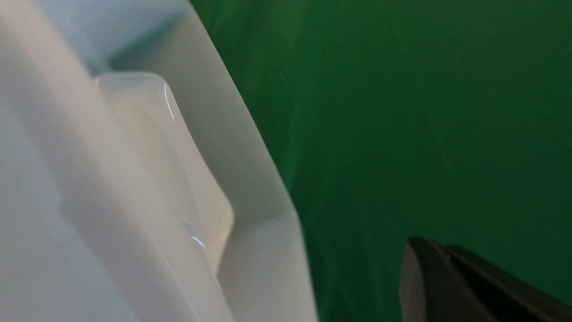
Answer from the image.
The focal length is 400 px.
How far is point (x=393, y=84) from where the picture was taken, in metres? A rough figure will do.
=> 0.63 m
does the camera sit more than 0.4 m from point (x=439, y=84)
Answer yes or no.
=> yes
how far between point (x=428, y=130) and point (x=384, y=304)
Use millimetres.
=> 342 mm
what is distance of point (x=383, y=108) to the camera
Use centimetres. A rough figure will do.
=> 64 cm
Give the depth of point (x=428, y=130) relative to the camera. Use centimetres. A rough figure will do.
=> 63 cm
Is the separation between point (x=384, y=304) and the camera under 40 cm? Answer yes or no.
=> no
